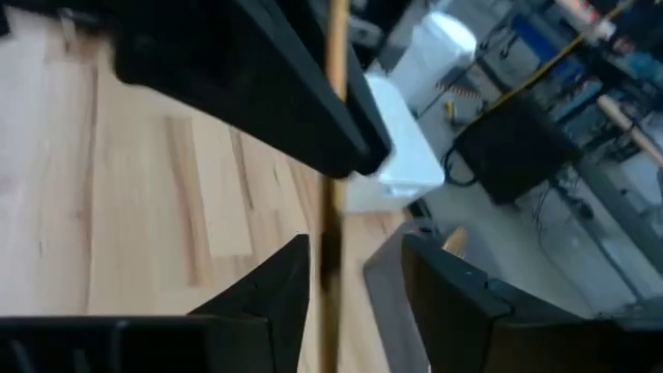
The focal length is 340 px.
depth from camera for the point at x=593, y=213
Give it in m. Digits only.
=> 2.377
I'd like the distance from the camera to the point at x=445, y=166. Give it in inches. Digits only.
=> 89.6
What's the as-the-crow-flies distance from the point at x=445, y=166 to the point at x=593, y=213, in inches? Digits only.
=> 45.0
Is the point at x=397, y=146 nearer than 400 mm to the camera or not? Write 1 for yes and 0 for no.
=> 0
